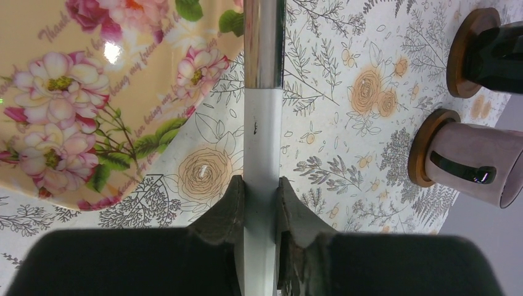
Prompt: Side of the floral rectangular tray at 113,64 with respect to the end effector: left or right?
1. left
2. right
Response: 1

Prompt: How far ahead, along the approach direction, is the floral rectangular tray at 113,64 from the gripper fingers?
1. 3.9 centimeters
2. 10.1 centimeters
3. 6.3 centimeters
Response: 1

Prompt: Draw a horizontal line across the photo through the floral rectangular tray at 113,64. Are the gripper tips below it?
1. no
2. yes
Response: 2

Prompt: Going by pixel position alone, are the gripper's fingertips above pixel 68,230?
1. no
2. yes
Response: 2

